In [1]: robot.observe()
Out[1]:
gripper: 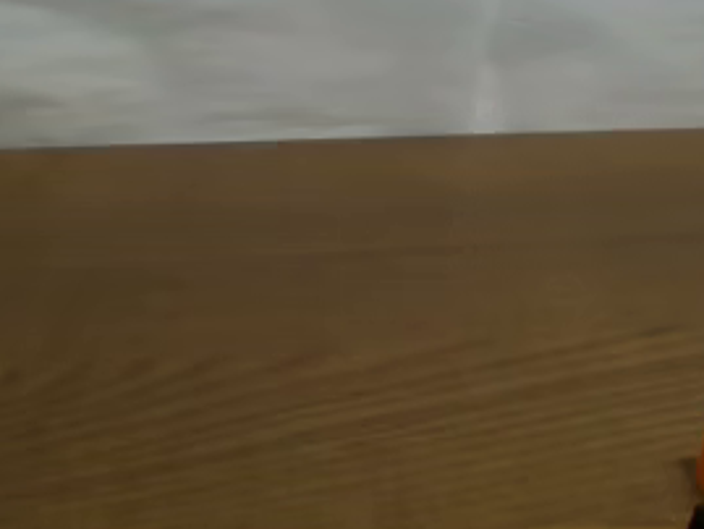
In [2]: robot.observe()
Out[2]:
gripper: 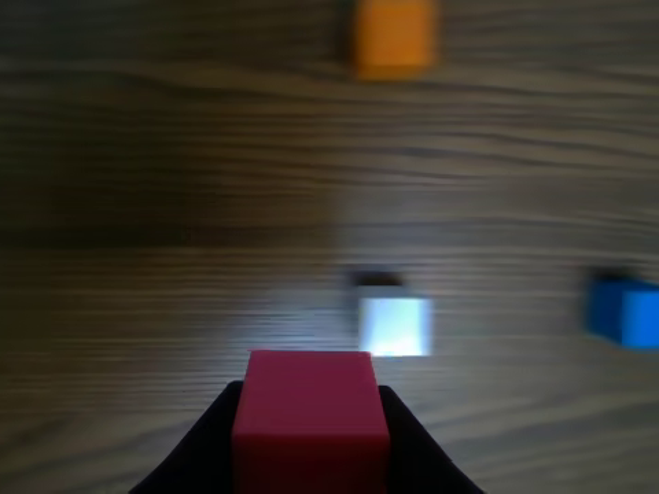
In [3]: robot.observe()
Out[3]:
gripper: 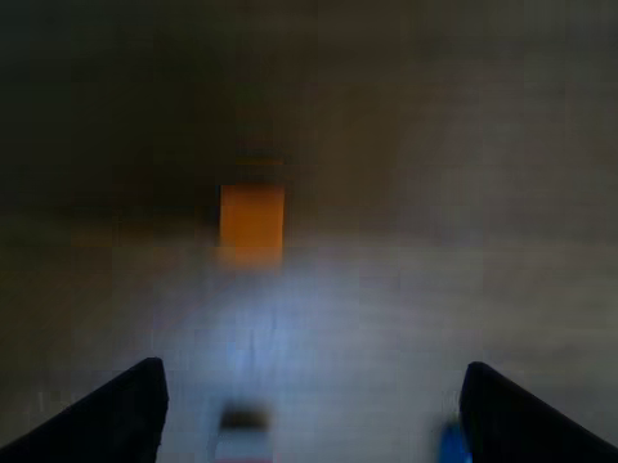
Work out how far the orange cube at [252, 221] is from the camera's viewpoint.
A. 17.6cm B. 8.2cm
A
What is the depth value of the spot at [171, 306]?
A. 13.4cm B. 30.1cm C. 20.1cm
C
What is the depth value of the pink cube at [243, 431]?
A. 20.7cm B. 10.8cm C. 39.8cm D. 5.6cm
A
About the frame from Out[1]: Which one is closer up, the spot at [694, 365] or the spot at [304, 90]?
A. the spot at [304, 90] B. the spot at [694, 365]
B
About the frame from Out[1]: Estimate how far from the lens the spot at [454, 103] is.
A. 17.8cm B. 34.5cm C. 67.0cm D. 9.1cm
C
